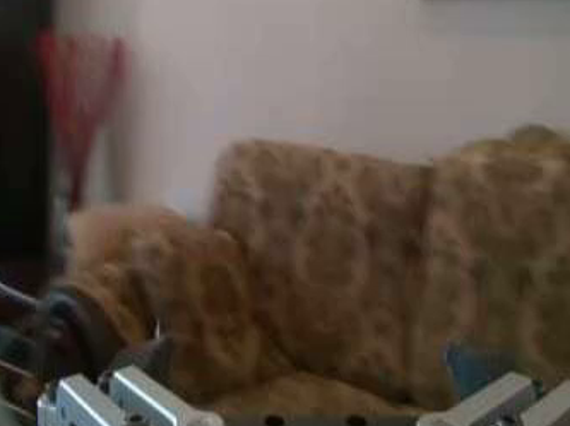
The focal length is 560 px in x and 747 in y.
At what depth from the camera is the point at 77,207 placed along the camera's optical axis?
2.409 meters

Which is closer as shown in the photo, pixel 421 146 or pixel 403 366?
pixel 403 366

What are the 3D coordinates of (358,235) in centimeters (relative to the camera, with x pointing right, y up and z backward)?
(21.9, -4.8, -168.5)

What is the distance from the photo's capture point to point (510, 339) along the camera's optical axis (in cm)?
147.5

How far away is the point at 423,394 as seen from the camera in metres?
1.555

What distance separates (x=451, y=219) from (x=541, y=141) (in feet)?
1.077

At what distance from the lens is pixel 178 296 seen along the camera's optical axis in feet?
4.858

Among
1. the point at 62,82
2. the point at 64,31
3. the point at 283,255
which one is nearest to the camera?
the point at 283,255

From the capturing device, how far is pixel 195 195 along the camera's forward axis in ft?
7.649

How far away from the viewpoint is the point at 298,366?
1709 mm

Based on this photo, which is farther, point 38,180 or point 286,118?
point 38,180

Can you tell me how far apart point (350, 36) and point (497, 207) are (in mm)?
742

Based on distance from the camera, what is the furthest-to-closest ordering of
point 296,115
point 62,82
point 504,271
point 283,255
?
1. point 62,82
2. point 296,115
3. point 283,255
4. point 504,271

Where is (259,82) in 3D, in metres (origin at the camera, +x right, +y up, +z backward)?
(-0.103, 0.386, -2.175)

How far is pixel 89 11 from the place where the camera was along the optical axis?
8.443 ft

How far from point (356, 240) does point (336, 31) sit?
0.651 meters

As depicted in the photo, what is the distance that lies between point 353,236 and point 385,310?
18.9cm

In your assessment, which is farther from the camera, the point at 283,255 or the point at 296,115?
the point at 296,115

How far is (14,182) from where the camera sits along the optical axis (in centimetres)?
255.4

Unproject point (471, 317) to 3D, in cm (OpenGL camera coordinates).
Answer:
(50.2, -20.9, -152.8)

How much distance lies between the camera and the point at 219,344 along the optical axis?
4.920 feet

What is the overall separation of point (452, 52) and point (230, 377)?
106.9 cm

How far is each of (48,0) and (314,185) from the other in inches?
65.30
